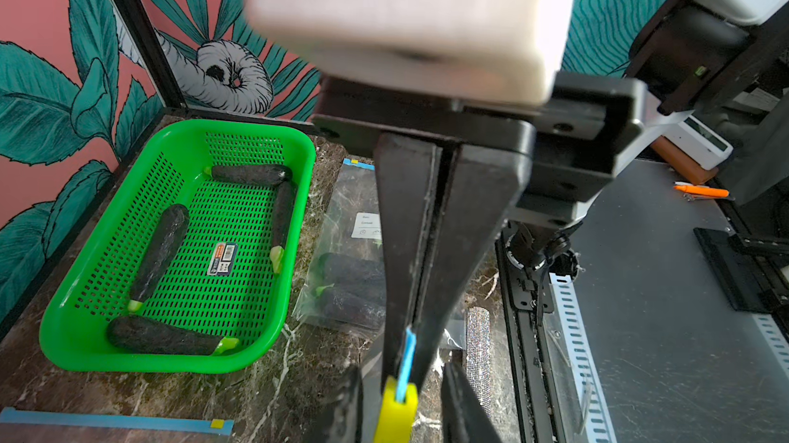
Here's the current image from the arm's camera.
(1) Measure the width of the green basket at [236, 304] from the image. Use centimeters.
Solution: It's about 27.4 centimeters across.
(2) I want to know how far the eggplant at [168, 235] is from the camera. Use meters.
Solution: Roughly 0.514 meters.
